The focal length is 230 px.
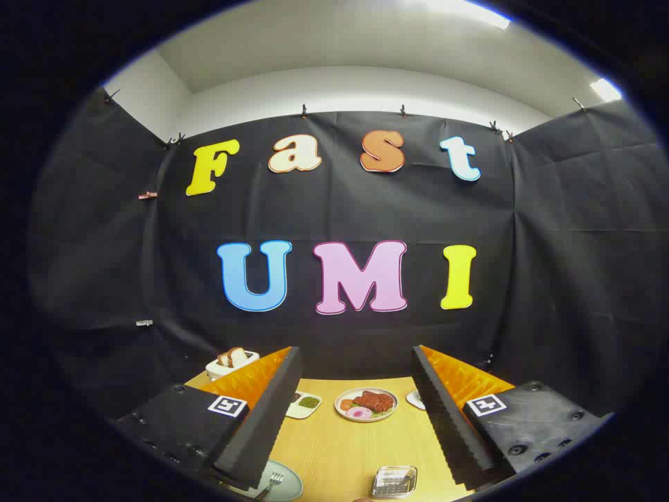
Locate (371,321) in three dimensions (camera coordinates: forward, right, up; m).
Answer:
(0.877, 0.144, -0.329)

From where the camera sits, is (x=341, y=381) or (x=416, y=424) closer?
(x=416, y=424)

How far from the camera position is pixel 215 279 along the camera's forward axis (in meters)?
0.938

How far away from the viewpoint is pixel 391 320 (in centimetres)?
87.3

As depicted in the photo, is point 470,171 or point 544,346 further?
point 470,171

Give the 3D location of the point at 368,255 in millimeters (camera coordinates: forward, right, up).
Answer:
(899, 133, -20)

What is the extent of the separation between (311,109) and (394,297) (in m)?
1.178

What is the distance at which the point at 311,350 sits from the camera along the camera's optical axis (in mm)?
882

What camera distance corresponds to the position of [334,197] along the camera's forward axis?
0.923 m

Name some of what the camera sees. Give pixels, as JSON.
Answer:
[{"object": "small wire cutlery holder", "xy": [394, 482]}, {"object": "pale green plate", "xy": [285, 482]}]

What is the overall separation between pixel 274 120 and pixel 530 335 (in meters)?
1.754

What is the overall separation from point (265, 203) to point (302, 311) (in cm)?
54.4

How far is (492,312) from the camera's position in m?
0.860

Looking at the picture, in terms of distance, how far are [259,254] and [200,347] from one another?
676 millimetres

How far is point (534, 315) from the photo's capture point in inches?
27.56

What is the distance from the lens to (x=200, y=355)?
36.95 inches

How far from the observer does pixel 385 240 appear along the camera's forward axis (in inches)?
35.40

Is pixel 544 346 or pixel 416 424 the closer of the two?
pixel 416 424
